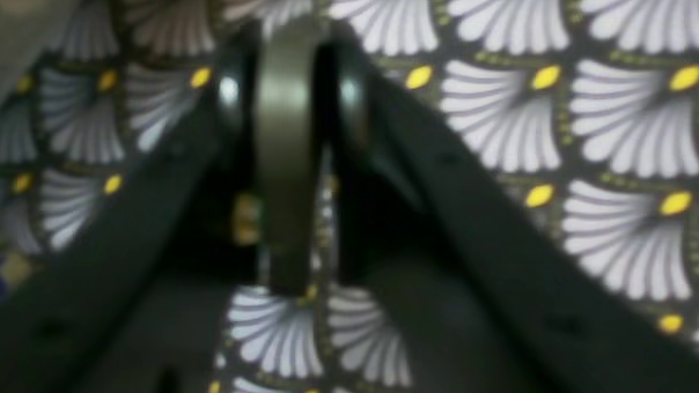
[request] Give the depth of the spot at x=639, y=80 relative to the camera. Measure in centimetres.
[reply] 13.8
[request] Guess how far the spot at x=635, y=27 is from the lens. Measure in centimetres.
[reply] 13.5
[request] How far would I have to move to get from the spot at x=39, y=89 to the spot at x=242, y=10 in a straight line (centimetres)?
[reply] 6.2
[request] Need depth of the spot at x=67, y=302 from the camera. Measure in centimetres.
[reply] 6.2
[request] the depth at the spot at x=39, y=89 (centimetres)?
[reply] 16.6
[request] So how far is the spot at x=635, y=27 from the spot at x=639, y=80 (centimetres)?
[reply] 1.2
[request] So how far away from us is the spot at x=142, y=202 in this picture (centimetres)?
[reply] 7.5
